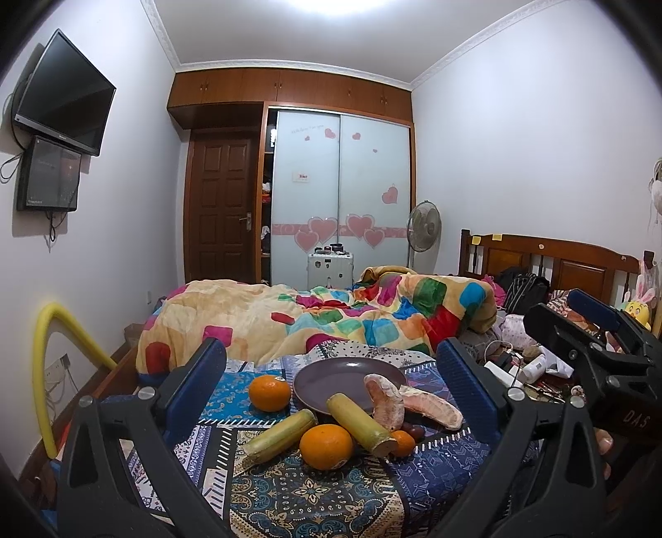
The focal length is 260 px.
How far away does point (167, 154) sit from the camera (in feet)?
6.654

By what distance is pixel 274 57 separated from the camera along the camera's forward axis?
1.812 meters

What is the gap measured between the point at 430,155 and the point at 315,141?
1114 mm

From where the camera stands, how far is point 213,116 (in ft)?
6.968

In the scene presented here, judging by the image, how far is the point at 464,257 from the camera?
1772 millimetres

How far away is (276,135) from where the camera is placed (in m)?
2.117

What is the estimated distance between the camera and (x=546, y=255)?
1.063 meters

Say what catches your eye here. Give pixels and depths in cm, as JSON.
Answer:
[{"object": "plate", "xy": [319, 379], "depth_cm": 43.6}]

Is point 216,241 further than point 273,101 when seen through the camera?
Yes

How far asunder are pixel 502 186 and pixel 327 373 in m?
1.642

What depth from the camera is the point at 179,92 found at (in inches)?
68.09

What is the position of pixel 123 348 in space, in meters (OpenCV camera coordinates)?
(-1.445, 0.565, 1.254)

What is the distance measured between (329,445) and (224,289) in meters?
0.834

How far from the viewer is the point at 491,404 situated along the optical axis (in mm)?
63

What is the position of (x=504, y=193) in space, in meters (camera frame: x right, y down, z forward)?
(1.148, -0.484, 1.352)

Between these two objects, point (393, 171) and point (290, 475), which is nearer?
point (290, 475)

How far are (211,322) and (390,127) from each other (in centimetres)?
248.2

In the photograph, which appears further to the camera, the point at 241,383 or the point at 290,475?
the point at 241,383
